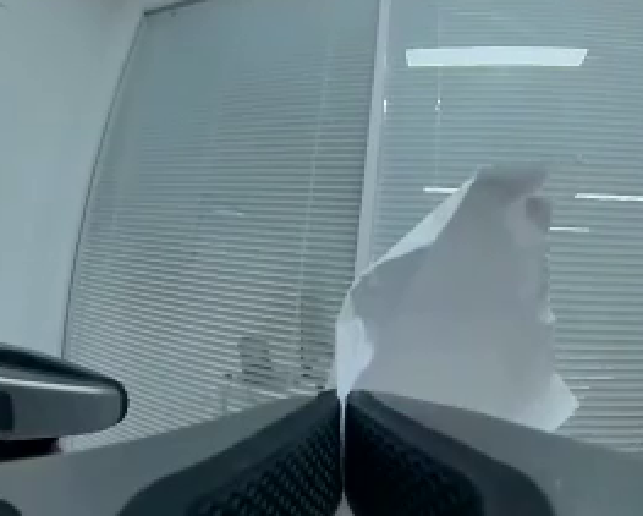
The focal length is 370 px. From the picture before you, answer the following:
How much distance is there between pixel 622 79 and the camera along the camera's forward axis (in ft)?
2.689

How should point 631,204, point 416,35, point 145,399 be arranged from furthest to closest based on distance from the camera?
point 145,399, point 416,35, point 631,204

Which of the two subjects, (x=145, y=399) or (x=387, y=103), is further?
(x=145, y=399)

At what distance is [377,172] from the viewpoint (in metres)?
1.046

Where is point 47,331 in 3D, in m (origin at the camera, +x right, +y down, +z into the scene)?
(-1.227, 0.363, 1.476)

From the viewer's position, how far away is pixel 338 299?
1.055 metres

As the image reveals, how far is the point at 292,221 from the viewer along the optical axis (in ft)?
3.674

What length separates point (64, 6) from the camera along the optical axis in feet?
4.230

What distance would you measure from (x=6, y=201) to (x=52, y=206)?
0.213 m

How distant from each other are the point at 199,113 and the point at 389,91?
0.714 metres

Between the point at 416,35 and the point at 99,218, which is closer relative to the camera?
the point at 416,35

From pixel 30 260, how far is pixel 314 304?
51.41 inches

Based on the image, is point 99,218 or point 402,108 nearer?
point 402,108

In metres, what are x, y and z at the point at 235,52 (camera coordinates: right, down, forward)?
(-0.337, -0.774, 1.257)

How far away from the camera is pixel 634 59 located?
804 mm

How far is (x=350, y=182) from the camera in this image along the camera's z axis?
1.071m

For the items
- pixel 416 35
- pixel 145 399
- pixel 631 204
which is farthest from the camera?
pixel 145 399

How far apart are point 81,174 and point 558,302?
6.009 ft

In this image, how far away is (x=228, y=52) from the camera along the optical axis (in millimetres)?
1268

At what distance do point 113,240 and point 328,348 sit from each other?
940 millimetres

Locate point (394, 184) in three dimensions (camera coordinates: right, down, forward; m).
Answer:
(0.210, -0.207, 1.027)

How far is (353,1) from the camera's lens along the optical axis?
1.115 m

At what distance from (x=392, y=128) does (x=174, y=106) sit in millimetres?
871
